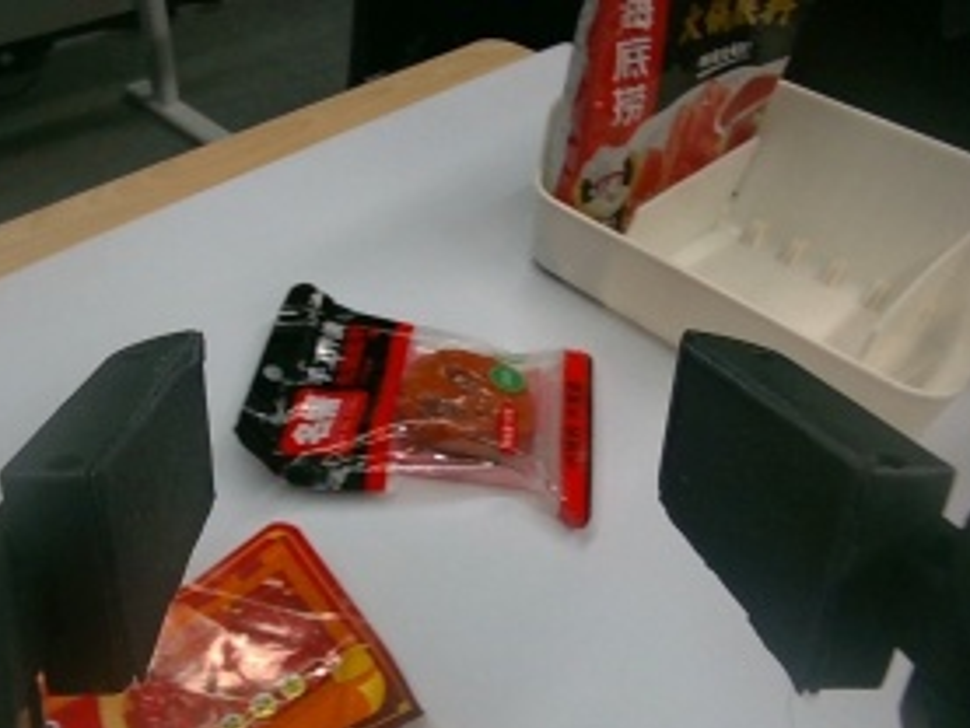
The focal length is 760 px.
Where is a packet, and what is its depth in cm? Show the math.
Location: (383, 397)
Edges: (256, 373), (589, 455)
Span in the image = sqrt((589 - 256)**2 + (455 - 373)**2) = 343 px
Physical span ~ 15.2 cm
Distance from the camera = focal length * physical span / span in the image = 760 * 15.2 / 343 = 33.7 cm
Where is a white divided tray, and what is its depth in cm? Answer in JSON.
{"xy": [859, 250], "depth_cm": 42.0}
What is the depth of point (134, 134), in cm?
183.0
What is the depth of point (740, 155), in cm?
43.3
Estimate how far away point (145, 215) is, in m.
0.475
